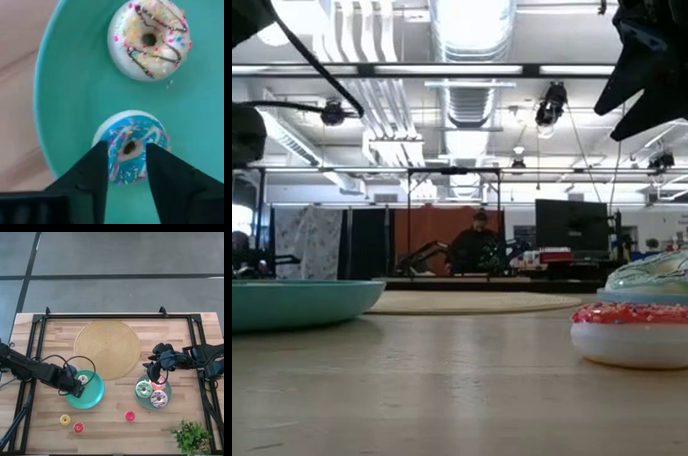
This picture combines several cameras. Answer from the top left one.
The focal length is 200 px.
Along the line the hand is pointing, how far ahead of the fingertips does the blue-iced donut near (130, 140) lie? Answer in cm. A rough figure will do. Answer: about 1 cm
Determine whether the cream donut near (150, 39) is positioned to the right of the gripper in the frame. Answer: yes
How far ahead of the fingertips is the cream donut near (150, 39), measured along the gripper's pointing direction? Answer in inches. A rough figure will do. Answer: about 1 in
